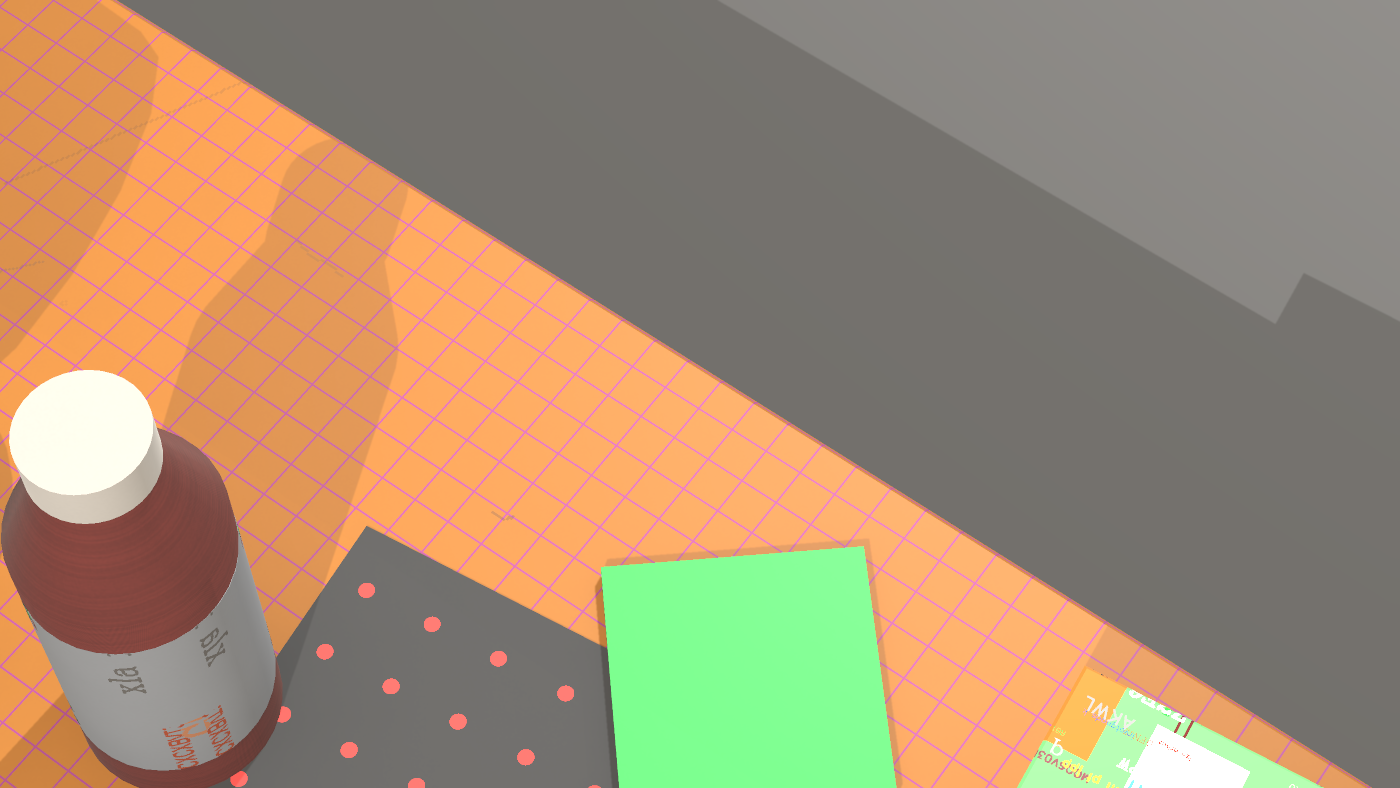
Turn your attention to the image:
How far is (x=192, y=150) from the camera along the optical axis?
0.794 meters

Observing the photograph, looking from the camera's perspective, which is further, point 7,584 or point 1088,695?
point 7,584

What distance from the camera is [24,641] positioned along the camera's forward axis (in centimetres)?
71.9

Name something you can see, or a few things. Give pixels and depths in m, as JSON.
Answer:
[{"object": "bottle", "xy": [138, 585], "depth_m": 0.609}]

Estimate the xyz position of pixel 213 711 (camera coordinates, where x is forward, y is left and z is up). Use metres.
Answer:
(0.666, 0.115, -0.075)

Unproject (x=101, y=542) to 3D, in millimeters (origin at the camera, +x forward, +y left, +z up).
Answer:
(600, 127, -32)

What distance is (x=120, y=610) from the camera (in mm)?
612

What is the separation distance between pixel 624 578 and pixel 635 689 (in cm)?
3.1

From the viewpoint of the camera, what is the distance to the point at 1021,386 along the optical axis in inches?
48.09

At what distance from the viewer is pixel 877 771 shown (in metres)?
0.698

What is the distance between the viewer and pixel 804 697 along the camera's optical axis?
0.707 m

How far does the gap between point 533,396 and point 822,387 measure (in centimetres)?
59.2

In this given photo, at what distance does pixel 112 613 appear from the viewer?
0.612 meters

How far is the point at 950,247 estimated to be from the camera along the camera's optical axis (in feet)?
3.846

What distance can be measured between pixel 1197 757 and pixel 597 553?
7.02 inches

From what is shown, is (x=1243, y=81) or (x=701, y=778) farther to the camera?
(x=1243, y=81)

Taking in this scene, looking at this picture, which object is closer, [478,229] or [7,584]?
[7,584]

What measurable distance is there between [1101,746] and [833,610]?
11.1cm
